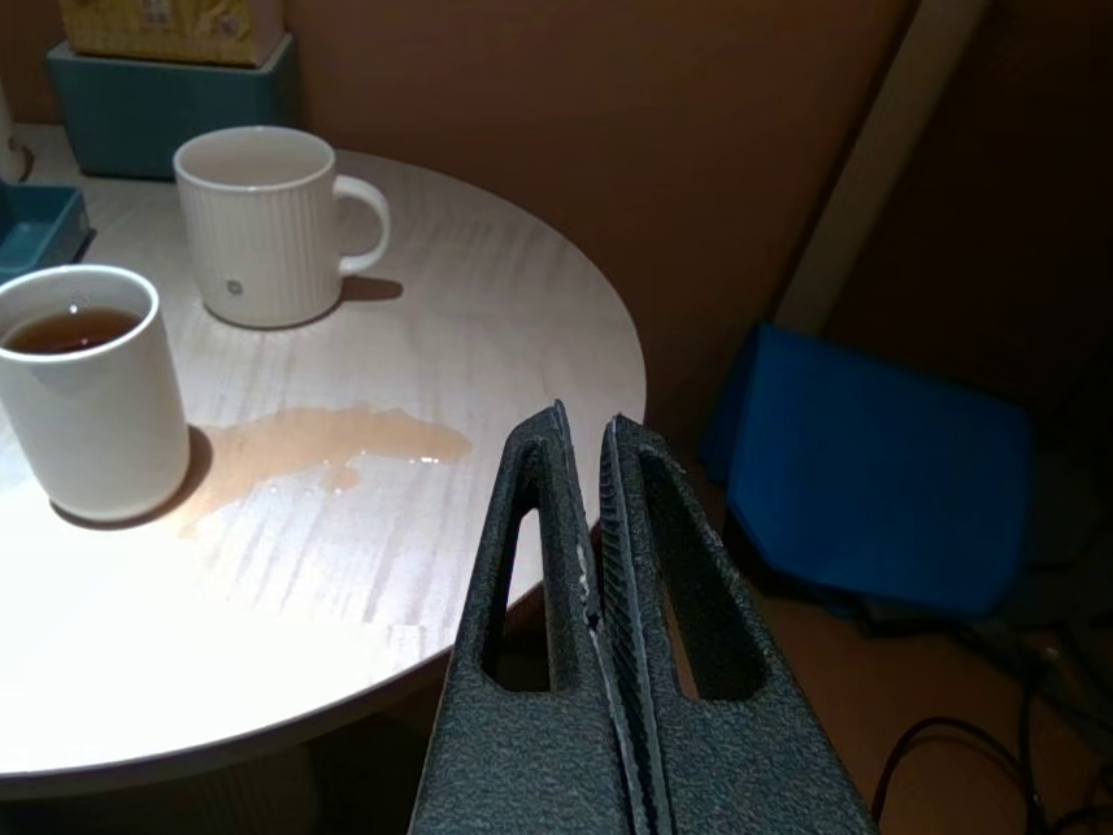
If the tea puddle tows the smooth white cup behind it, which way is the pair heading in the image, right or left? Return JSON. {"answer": "right"}
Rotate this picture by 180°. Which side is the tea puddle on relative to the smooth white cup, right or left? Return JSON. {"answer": "left"}
